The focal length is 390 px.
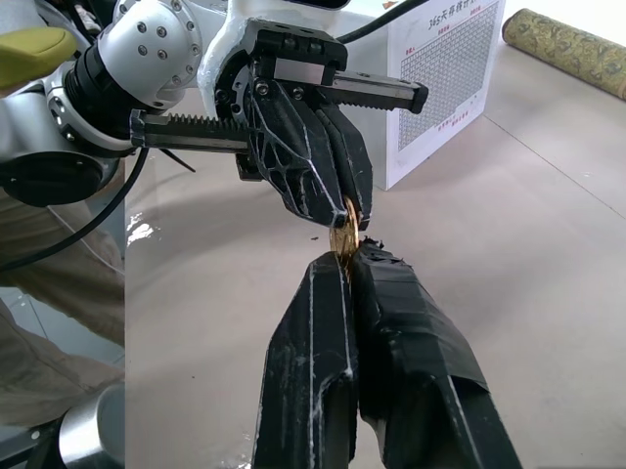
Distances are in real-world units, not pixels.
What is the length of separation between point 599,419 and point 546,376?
0.03m

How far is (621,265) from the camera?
260mm

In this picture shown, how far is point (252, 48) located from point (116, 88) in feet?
0.40

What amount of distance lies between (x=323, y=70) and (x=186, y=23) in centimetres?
10.3

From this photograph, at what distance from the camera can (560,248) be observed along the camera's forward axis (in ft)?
0.91

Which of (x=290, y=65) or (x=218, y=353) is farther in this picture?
(x=218, y=353)

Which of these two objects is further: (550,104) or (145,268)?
(550,104)

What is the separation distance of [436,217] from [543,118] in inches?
6.94

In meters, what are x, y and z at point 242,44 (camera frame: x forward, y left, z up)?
(0.152, 0.026, 0.076)

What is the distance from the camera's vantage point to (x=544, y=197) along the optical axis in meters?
0.31

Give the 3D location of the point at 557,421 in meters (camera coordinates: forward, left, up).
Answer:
(0.203, -0.133, -0.100)

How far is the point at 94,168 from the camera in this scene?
0.26 meters

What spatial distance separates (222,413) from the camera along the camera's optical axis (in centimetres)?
23.1

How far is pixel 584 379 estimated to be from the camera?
0.705ft

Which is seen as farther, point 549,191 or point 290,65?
point 549,191

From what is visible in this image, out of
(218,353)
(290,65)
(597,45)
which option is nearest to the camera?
(290,65)

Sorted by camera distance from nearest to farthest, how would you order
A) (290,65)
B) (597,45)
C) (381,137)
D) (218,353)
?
1. (290,65)
2. (218,353)
3. (381,137)
4. (597,45)

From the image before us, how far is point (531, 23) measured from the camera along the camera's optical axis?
17.18 inches

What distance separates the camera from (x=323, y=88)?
0.15 metres

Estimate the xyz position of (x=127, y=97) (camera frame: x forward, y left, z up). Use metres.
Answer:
(0.228, 0.108, 0.083)

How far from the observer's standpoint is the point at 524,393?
0.704ft

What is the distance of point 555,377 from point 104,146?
1.021ft

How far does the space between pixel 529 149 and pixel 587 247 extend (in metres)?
0.12
